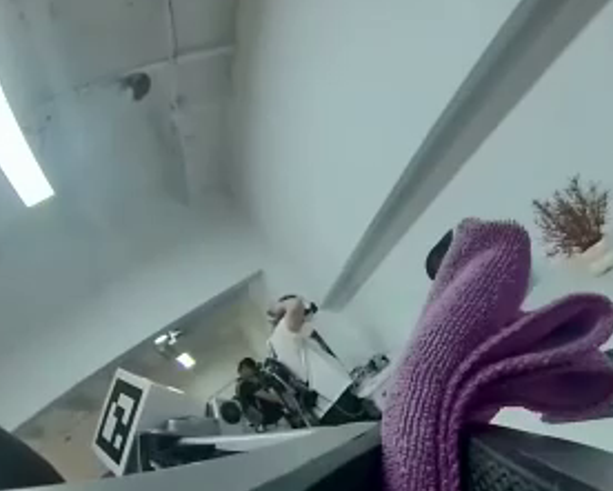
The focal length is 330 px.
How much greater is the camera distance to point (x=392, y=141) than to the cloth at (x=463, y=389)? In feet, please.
The gap is 4.6 feet.

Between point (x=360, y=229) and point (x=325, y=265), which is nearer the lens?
Point (x=360, y=229), by the look of it.

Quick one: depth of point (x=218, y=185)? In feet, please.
12.7 feet from the camera.

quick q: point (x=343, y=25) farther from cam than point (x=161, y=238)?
No

